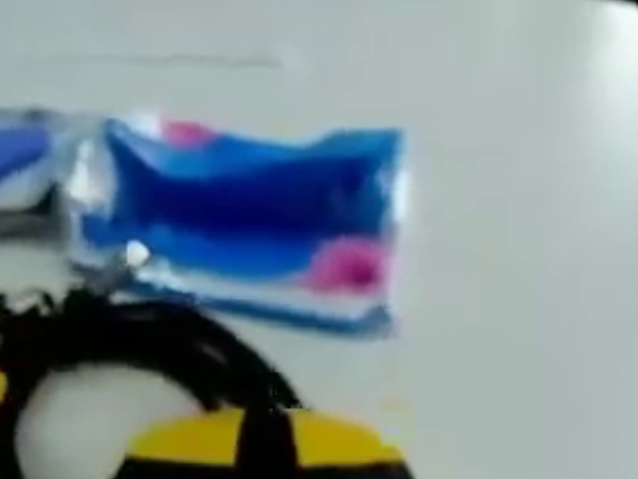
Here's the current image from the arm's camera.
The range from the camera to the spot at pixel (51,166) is 21.8 centimetres.
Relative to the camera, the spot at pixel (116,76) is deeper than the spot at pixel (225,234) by 14.6 centimetres.
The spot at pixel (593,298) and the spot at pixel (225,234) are 15.6 centimetres apart.
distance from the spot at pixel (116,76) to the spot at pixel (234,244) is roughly 23.4 centimetres
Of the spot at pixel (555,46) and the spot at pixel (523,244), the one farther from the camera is the spot at pixel (555,46).
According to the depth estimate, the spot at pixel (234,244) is 18.9 centimetres from the camera.
